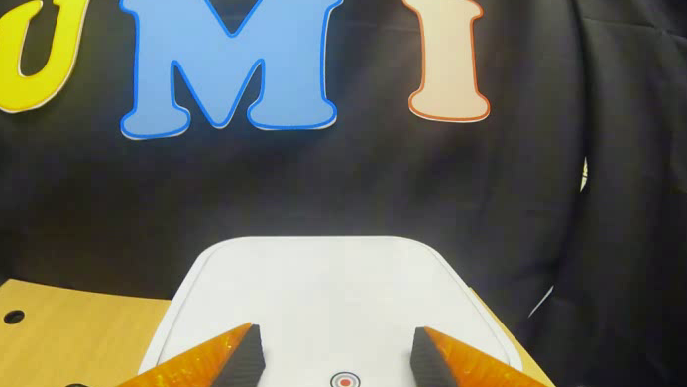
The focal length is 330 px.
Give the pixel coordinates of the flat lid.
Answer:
(325, 292)

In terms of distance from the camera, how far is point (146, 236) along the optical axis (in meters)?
0.47

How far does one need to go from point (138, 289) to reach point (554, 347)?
0.97 metres

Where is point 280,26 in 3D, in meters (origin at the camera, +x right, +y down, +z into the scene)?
(-0.093, -0.287, 0.406)

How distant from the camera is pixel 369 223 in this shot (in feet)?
1.80

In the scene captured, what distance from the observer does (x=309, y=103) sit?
1.503 ft

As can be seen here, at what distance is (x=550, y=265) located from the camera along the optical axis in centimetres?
61.9

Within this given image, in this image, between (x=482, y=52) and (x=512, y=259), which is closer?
(x=482, y=52)

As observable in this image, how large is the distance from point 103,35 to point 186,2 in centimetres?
15.8

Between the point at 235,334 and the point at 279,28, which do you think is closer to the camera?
the point at 235,334

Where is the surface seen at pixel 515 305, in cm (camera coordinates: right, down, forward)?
(43.3, 30.7, 65.3)

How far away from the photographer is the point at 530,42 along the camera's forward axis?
0.48 m

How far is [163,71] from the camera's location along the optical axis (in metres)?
0.39

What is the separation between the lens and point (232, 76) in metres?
0.42

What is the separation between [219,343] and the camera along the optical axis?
0.12 meters

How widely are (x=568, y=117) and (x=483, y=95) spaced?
229 mm

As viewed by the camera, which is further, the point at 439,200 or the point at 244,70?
the point at 439,200

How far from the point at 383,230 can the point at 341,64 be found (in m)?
0.33
